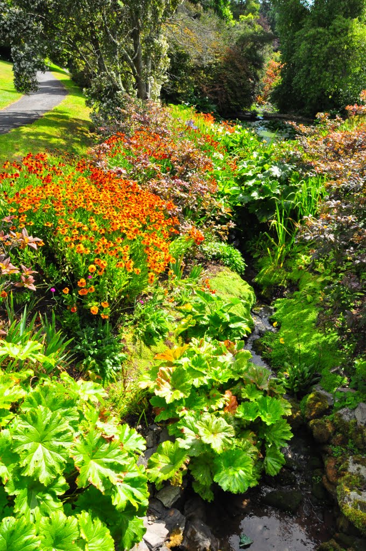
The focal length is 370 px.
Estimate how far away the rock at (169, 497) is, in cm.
265.8
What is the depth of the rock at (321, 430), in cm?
319.1
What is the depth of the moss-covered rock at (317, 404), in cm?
342.0
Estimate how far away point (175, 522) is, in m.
2.56
